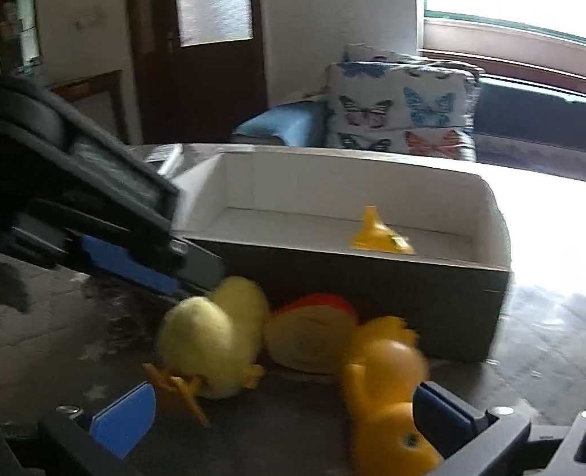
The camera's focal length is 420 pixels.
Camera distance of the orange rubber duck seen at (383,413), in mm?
172 millimetres.

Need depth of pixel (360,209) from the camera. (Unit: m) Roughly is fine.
0.43 metres.

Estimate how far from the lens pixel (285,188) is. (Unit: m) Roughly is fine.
0.45 metres.

